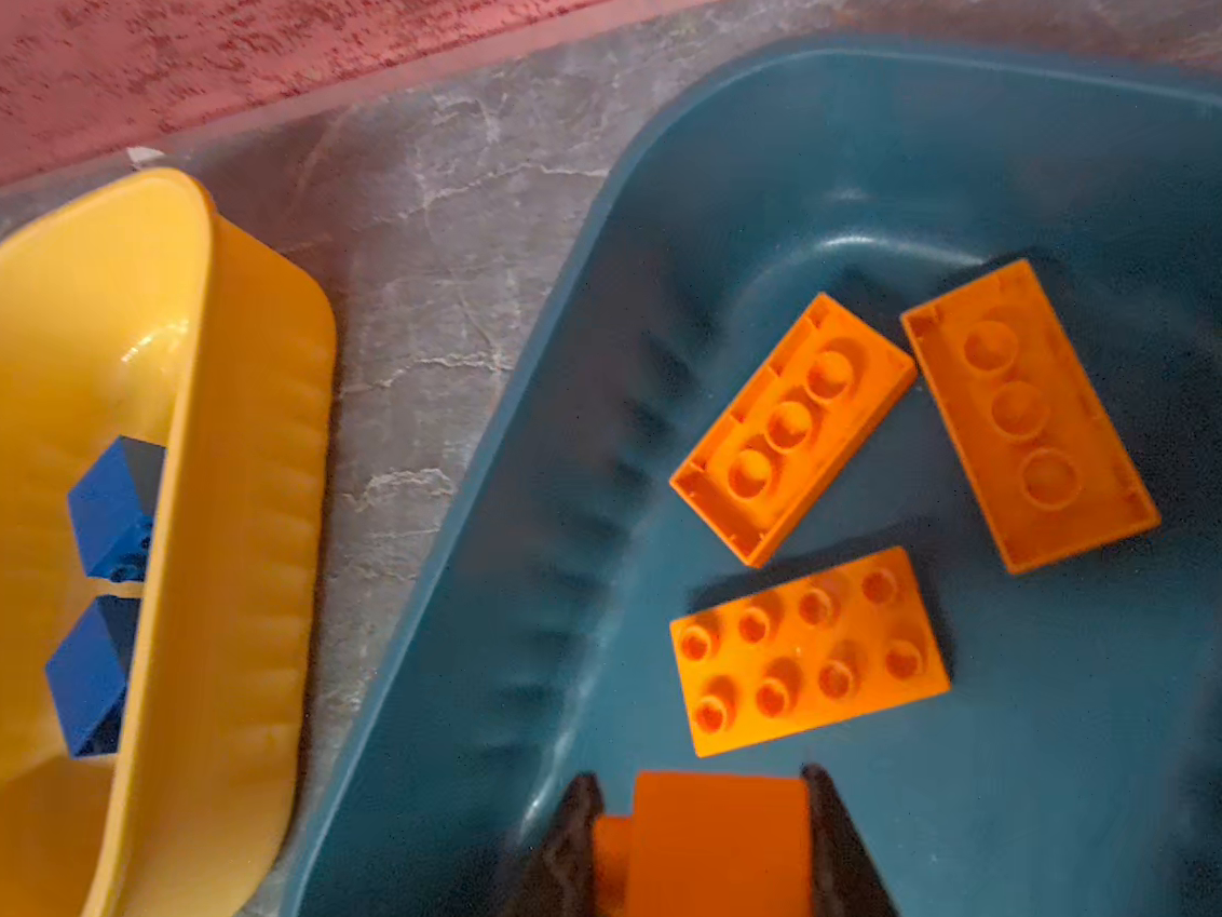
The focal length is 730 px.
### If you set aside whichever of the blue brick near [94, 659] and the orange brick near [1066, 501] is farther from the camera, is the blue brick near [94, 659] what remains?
No

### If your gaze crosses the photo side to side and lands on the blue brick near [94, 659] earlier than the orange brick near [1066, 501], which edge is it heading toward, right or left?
Right

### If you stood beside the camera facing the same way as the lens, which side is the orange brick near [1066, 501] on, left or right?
Right

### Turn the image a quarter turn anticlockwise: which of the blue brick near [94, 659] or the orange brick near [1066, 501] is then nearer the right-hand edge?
The blue brick

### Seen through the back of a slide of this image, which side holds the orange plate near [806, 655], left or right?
Left

